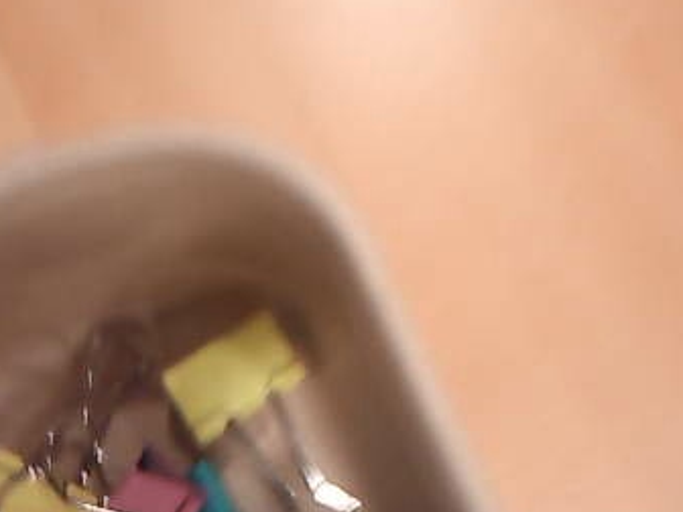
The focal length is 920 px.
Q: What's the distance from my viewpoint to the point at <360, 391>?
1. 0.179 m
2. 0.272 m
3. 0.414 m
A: 1
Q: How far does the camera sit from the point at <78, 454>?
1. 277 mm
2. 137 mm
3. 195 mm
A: 3
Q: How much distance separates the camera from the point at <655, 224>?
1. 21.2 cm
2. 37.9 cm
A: 1
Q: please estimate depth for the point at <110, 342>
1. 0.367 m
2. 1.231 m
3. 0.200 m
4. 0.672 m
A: 3
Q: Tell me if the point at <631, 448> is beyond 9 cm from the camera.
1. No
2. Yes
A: 2
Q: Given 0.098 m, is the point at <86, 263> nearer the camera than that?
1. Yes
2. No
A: 2
